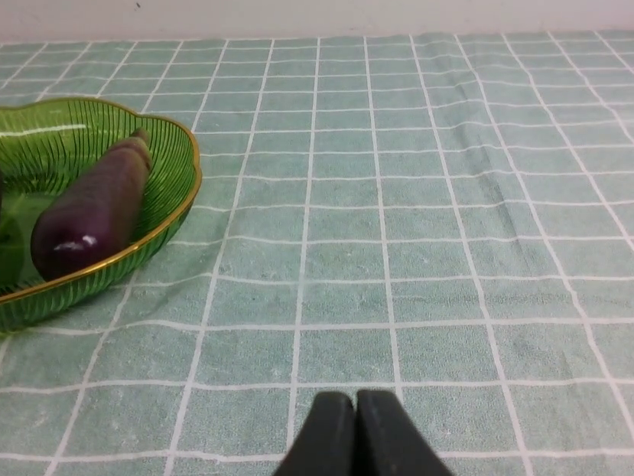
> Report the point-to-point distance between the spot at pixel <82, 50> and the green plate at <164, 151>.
324 mm
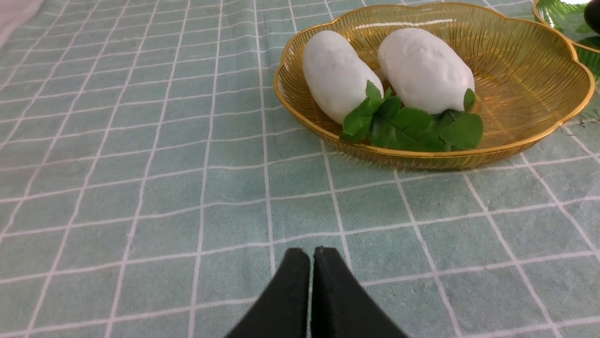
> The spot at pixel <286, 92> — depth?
358 mm
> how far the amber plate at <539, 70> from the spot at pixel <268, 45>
282 mm
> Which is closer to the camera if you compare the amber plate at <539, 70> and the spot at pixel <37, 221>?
The spot at pixel <37, 221>
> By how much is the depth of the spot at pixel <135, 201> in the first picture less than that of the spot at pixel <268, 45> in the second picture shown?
79 mm
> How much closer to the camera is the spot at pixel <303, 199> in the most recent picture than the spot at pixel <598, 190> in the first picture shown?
150 mm
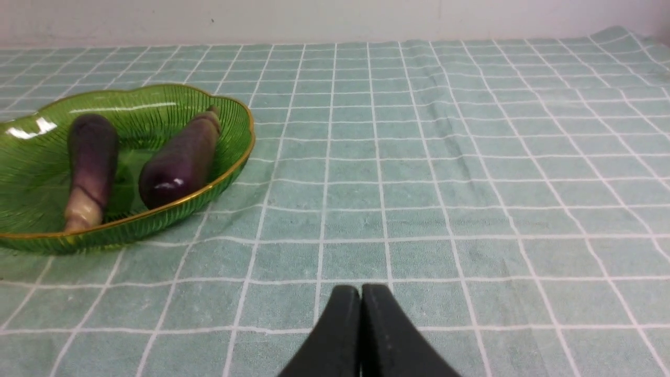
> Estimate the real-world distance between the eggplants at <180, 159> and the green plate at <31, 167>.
169 mm
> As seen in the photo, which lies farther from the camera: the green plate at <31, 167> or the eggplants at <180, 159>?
The green plate
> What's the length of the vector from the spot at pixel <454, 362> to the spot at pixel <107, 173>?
297 mm
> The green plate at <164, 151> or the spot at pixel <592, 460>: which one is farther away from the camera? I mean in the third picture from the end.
The green plate at <164, 151>
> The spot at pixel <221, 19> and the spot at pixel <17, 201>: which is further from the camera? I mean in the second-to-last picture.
The spot at pixel <221, 19>
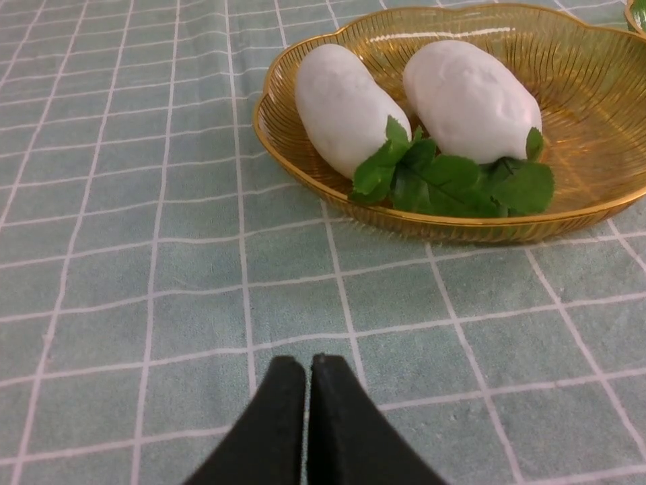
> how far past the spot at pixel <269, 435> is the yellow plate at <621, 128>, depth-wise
294 mm
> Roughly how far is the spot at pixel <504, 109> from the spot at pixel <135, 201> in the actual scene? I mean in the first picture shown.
314 mm
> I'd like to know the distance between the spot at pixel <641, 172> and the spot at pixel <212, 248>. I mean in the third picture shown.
367 mm
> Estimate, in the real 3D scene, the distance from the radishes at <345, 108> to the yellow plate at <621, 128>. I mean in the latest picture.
175 mm
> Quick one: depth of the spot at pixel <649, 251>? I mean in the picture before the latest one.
334 mm
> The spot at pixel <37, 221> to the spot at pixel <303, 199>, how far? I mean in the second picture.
196 mm
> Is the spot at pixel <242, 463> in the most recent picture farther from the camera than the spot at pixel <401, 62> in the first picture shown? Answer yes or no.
No
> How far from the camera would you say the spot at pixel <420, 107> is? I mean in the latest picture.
366 mm
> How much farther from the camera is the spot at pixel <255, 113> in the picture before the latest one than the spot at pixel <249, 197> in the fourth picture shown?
173 mm
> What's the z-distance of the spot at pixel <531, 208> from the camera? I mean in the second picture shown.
279 mm
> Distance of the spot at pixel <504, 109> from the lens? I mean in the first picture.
569 mm
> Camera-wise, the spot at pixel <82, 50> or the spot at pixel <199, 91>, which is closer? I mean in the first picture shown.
The spot at pixel <199, 91>
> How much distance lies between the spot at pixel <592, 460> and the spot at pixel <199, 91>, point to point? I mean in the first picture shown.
465 mm
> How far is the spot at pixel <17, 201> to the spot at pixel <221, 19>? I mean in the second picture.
342 mm
